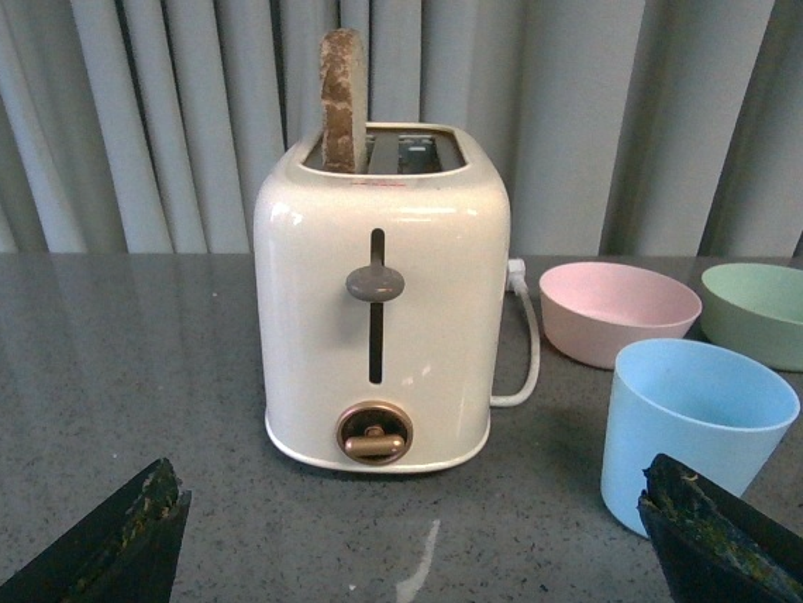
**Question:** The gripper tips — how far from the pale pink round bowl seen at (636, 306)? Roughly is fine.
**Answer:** The gap is 442 mm.

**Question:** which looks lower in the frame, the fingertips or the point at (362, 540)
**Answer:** The point at (362, 540) is lower in the frame.

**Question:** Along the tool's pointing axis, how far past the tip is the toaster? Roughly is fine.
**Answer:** 154 mm forward.

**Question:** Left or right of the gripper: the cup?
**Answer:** Right, I think.

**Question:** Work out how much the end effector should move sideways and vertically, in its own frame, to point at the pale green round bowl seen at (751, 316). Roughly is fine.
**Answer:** Go 283 mm right and 115 mm down.

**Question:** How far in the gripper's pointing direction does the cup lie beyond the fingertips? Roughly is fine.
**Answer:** Around 167 mm to go.

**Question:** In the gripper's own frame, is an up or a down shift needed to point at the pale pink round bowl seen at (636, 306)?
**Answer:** The gripper should go down.

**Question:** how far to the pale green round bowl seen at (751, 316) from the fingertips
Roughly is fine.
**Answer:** Around 417 mm, I'd say.

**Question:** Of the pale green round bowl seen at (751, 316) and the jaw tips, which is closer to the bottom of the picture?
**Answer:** The jaw tips are closer to the bottom edge than the pale green round bowl seen at (751, 316).

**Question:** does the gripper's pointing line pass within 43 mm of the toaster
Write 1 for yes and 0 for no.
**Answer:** 1

